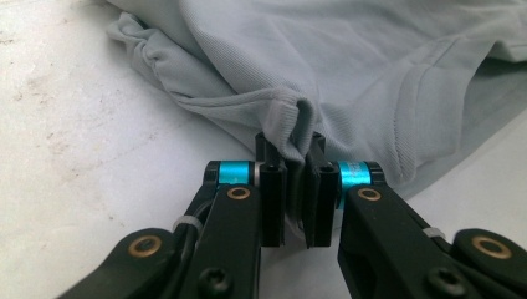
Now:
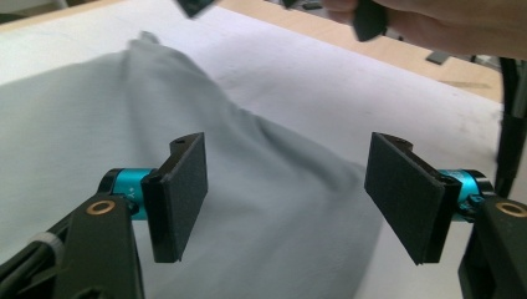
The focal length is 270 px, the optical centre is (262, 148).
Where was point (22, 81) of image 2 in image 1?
out of view
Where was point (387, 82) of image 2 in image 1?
out of view
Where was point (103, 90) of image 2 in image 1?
out of view
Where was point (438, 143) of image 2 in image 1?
out of view
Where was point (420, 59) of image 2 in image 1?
out of view
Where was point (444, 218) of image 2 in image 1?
on the gripper
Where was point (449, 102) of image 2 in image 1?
out of view
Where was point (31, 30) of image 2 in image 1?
out of view
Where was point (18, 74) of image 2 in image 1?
out of view
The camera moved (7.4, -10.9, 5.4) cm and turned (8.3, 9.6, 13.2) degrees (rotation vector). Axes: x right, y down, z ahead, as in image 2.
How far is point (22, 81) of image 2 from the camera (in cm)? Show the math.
Match in image 1: out of view, so can't triangulate
Estimated depth ~ 25.0 cm
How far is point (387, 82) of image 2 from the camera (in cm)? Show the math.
Match in image 1: out of view, so can't triangulate
Estimated depth ~ 27.8 cm
